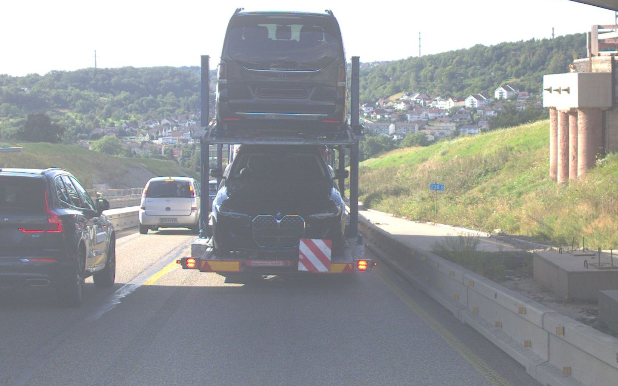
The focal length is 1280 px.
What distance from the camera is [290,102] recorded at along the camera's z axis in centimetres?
1733

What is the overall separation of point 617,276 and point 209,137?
7.95 m

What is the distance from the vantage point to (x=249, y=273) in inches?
660

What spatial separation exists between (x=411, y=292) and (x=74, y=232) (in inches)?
204

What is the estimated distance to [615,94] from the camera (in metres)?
45.2

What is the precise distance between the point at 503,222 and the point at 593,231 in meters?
9.83

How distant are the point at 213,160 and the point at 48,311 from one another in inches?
257

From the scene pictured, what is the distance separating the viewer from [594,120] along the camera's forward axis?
45.6 meters

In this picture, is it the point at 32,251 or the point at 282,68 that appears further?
the point at 282,68

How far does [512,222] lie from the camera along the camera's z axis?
1520 inches

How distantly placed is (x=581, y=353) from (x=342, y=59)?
29.9ft

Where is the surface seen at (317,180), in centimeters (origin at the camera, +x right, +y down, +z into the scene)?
(12, -16, 1735)

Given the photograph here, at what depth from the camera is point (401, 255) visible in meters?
22.4

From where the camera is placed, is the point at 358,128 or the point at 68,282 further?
the point at 358,128

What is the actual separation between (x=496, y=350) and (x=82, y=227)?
4.80 m

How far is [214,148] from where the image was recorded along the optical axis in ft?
66.4

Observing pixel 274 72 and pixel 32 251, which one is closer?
pixel 32 251

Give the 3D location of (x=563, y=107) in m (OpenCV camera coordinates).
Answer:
(9.97, -3.31, 50.27)

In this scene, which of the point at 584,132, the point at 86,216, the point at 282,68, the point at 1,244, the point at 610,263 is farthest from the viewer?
the point at 584,132

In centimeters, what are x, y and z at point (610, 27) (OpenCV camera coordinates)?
(1077, -587, 4597)

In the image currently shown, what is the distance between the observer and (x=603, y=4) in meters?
21.3

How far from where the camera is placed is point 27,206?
1358 cm

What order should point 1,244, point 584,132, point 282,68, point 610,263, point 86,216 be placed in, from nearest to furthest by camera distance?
point 1,244, point 86,216, point 282,68, point 610,263, point 584,132
